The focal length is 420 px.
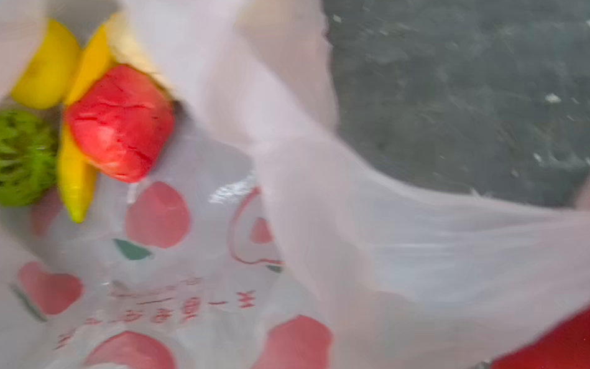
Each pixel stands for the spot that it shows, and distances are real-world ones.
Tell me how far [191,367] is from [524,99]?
26.6 centimetres

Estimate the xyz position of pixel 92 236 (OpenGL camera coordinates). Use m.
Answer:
(-0.164, -0.039, -0.314)

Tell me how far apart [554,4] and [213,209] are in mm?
264

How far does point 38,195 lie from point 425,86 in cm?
30.7

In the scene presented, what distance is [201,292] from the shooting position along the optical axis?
27.0 cm

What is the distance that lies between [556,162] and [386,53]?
0.130 meters

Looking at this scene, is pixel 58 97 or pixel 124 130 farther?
pixel 58 97

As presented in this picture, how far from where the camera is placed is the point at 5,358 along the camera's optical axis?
0.691 ft

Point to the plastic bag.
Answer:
[368, 243]

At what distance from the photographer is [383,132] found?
1.030 feet

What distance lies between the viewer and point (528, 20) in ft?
1.080

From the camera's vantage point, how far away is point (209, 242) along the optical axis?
30.1 centimetres

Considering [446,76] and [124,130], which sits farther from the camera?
[446,76]

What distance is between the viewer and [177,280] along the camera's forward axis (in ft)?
0.947

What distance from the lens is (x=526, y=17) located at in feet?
1.082

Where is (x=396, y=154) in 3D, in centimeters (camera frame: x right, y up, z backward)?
(6.7, 1.7, -30.8)

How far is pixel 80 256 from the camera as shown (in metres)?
0.310
